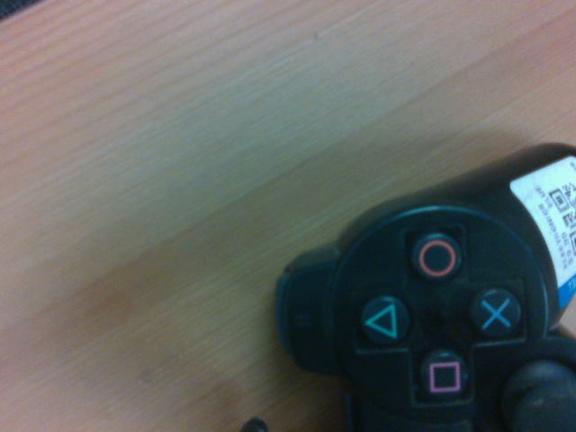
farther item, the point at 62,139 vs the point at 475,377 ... The point at 62,139.
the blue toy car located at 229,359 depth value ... Not in the image.
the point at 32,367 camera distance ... 22 cm.
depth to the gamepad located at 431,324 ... 17 cm.
